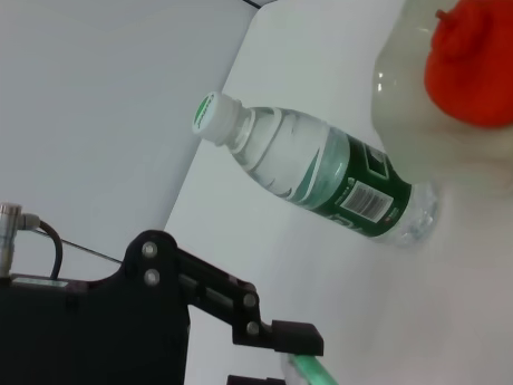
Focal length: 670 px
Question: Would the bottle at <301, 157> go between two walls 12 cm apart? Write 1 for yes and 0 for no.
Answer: 1

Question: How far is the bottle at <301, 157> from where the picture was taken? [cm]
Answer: 43.4 cm.

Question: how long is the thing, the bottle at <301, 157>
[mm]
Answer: 183 mm.

